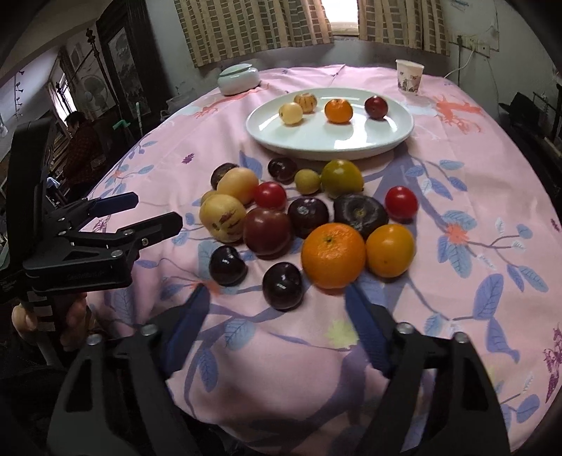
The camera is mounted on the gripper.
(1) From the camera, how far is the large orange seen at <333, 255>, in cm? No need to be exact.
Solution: 13 centimeters
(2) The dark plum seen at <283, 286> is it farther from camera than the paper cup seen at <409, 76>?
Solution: no
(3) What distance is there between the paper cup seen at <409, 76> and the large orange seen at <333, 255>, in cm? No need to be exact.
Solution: 50 centimeters
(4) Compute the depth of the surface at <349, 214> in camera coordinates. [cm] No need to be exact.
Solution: 17 centimeters
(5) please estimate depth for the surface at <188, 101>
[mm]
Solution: 1030 millimeters
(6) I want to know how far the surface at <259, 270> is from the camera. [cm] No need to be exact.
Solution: 17 centimeters
